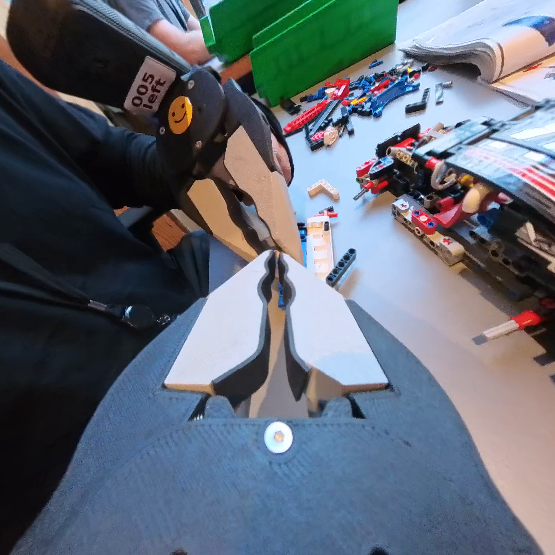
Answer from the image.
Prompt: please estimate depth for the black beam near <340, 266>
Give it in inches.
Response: 7.4

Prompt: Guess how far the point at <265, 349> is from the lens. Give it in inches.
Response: 3.0

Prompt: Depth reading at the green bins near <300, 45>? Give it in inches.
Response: 17.5

